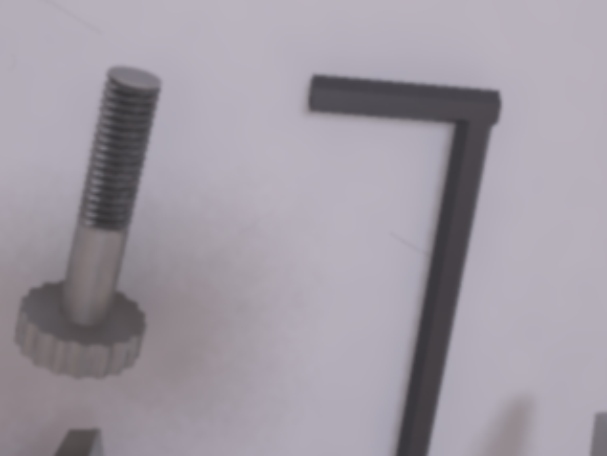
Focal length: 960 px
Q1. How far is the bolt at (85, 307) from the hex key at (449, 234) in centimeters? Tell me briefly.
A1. Just about 5.7 centimeters.

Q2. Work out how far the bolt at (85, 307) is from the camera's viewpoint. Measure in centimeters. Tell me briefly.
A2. That's 14.2 centimeters.

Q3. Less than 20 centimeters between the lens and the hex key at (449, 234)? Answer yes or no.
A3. yes

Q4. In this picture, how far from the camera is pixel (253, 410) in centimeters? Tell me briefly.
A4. 16.8 centimeters or so.

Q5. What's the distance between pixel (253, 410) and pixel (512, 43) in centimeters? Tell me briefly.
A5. Close to 7.6 centimeters.

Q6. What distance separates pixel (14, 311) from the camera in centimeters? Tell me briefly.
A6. Around 15.6 centimeters.

